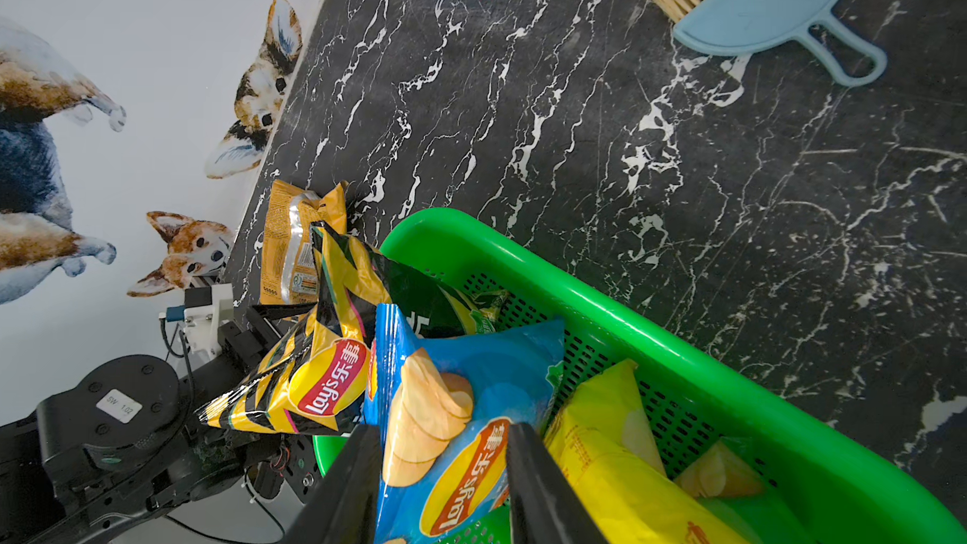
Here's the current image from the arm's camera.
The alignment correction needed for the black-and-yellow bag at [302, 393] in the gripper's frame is 9.1 cm to the left and 9.4 cm down.
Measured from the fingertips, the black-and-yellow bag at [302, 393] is 16.2 cm away.
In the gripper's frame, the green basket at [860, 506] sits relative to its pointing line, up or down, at 11.5 cm down.
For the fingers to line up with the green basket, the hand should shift 22.0 cm to the right.
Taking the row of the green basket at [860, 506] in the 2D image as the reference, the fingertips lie above it.
